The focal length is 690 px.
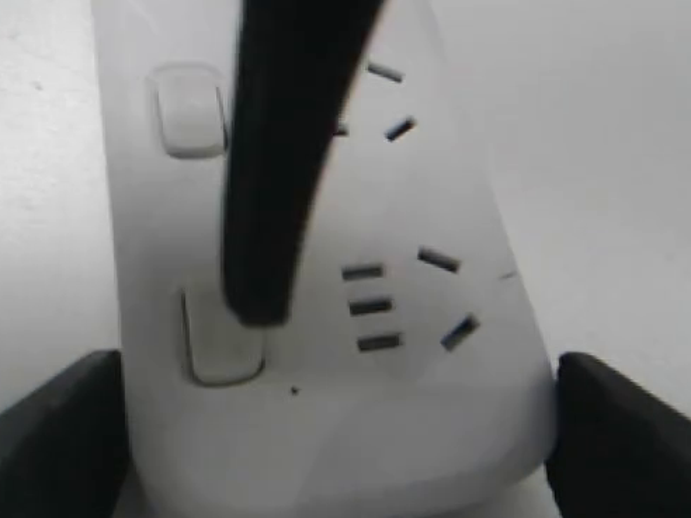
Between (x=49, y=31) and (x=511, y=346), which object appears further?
(x=49, y=31)

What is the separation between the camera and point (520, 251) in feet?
0.534

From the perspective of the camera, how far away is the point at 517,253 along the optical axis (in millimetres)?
162

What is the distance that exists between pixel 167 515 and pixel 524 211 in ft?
0.355

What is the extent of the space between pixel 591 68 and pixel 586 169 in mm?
34

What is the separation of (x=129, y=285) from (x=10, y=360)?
0.040 metres

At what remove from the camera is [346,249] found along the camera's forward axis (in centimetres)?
11.9

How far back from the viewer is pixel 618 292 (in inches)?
6.41

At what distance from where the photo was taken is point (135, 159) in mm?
121

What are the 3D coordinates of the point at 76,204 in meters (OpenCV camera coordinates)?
(-0.058, -0.012, 0.149)

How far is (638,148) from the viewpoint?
0.182 metres

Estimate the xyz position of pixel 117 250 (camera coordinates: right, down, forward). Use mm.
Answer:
(-38, -1, 114)

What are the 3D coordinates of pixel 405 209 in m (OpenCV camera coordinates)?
(0.011, -0.009, 0.125)

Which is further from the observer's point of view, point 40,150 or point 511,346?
point 40,150

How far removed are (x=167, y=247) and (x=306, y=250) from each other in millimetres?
23

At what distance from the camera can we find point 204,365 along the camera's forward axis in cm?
10.6

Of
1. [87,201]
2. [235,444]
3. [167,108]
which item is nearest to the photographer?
[235,444]

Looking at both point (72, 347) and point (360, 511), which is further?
point (72, 347)

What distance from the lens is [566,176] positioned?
0.175m

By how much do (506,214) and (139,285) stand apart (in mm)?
92

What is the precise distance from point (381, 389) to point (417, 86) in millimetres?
63

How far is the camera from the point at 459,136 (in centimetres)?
13.5

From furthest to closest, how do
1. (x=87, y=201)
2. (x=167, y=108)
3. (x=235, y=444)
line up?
(x=87, y=201)
(x=167, y=108)
(x=235, y=444)
